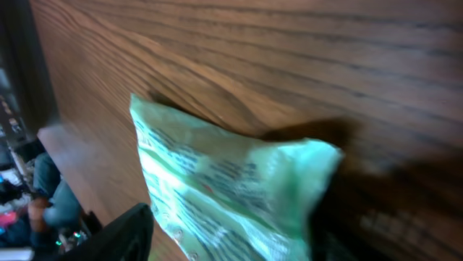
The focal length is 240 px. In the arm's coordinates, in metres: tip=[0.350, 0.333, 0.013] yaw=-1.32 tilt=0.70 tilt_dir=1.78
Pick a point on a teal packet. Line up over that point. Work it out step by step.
Teal packet: at (236, 185)
Spot straight below the gripper: (235, 210)
Gap right in the image ≈ -0.001 m
Gap up in the image ≈ 0.011 m
Image right, in the arm's axes = (cos(yaw), sin(yaw)) = (cos(-1.32), sin(-1.32)) = (0.248, -0.969)
Image up, in the arm's axes = (-sin(yaw), cos(yaw)) = (0.969, 0.248)
Move = gap right * image right + gap up * image up = -0.001 * (0.248, -0.969) + 0.011 * (0.969, 0.248) = (0.010, 0.004) m
Target = tip + move = (0.350, 0.333) + (0.010, 0.004) = (0.360, 0.337) m
Distance to move = sqrt(0.010^2 + 0.004^2) = 0.011 m
Lined up to begin with (within 0.02 m)? 0.011 < 0.02, so yes
